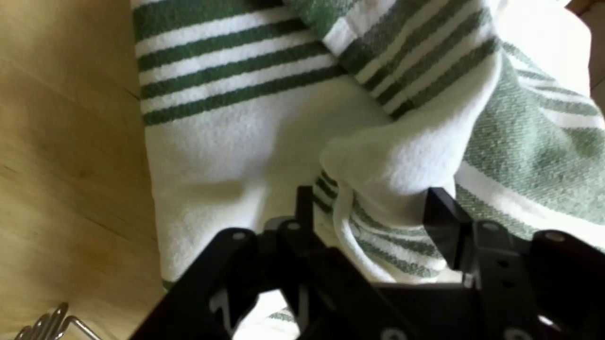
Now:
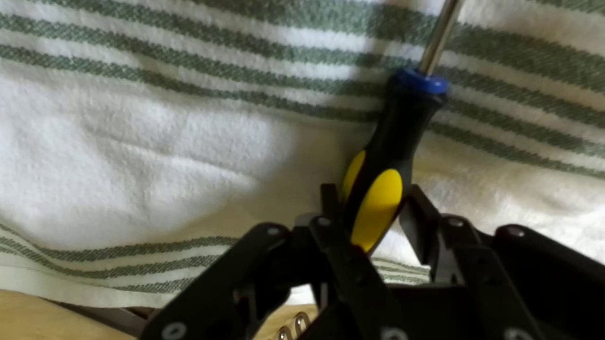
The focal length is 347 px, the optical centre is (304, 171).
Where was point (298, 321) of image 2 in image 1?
[58, 310]
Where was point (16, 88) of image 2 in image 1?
out of view
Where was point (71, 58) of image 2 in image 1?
out of view
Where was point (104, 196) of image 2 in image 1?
out of view
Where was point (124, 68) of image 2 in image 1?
out of view
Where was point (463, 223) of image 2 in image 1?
on the gripper
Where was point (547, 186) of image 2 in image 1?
hidden
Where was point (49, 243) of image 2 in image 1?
out of view
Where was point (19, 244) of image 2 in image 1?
out of view
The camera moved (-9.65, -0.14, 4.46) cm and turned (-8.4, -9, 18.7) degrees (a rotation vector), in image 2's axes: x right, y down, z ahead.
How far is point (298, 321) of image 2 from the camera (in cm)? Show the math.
In image 1: (58, 310)
Lens distortion: small
Corrected for the turn = (58, 310) rotated by (8.4, 9, -18.7) degrees = (183, 299)
Shift in x = 183 - 298 = -115 px
Pixels from centre = 183 - 304 = -121 px
Depth = (focal length × move right - pixels from centre × move ahead) / shift = (347 × (-9.65) - (-121) × 4.46) / (-115) = (-3348.55 - (-539.66)) / (-115) = -2808.89 / (-115) = 24.4 cm
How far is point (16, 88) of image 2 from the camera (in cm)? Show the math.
In image 1: out of view, so can't triangulate
Depth by eye ≈ 13.7 cm
